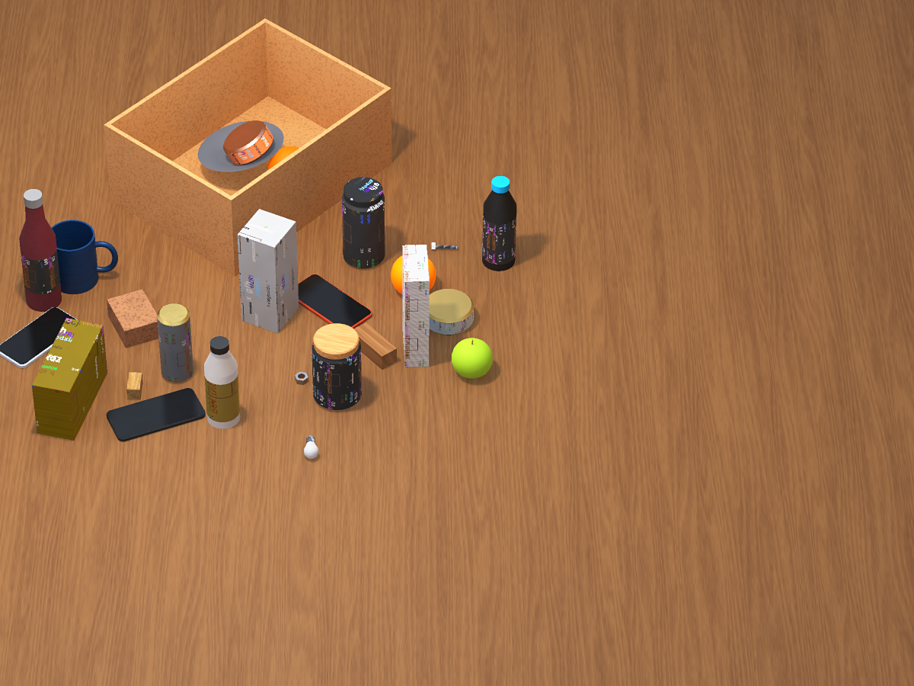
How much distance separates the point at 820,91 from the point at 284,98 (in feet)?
3.202

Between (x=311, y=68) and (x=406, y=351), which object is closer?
(x=406, y=351)

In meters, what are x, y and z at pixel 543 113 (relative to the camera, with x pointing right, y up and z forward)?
(0.156, 0.413, 5.645)

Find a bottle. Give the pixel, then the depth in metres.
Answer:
[222,385], 4.978 metres

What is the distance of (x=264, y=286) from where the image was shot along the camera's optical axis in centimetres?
515.2

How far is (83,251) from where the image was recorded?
5220 millimetres

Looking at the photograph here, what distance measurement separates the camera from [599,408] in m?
5.090

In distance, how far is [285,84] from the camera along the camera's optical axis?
561.5 cm

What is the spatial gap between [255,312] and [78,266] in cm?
31.0

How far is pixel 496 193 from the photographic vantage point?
17.183 feet

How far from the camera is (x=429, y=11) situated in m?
5.866

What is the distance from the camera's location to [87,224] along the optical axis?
17.258 ft

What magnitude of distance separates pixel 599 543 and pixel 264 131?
3.392ft

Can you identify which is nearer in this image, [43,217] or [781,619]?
[781,619]

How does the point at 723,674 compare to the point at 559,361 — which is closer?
the point at 723,674

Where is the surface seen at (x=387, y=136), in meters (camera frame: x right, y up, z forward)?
(-0.122, 0.362, 5.484)

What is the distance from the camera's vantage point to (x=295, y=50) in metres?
5.540

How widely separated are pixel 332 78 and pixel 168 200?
395mm
